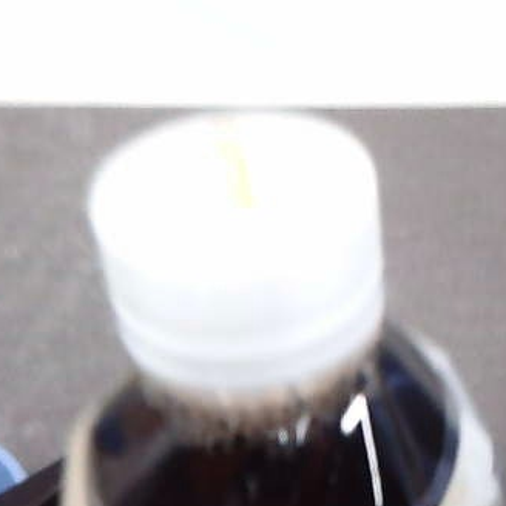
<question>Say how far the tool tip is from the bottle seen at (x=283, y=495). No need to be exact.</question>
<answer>5 cm</answer>
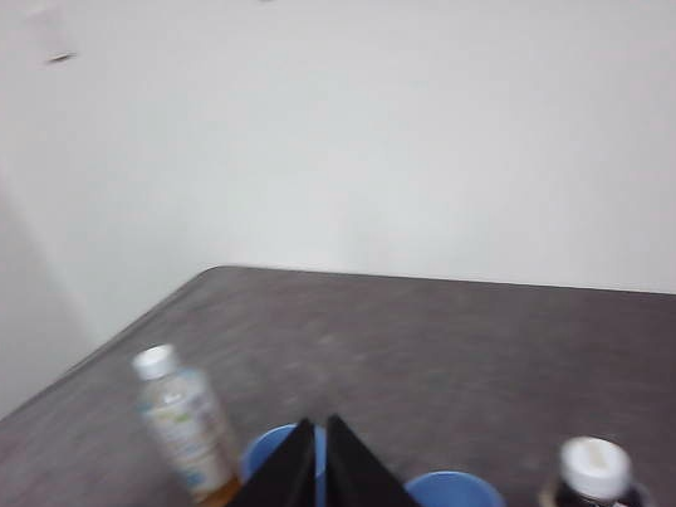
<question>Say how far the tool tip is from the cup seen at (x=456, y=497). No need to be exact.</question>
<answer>38 cm</answer>
